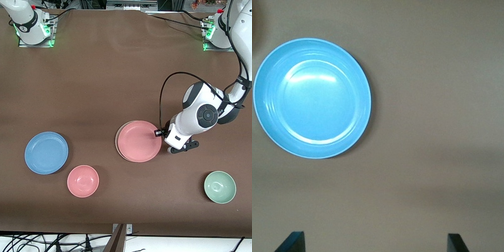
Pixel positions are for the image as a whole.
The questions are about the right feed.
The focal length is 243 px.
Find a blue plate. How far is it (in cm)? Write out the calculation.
Position in the image: (312, 99)
Edges: (312, 38), (312, 158)
Span in the image = 158 − 38 = 120 px
Real span ≈ 20.1 cm
Depth = focal length × real span ÷ span in the image = 243 × 20.1 ÷ 120 = 40.7 cm
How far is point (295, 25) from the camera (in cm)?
40.3
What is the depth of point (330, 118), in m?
0.430
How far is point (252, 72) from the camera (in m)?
0.420
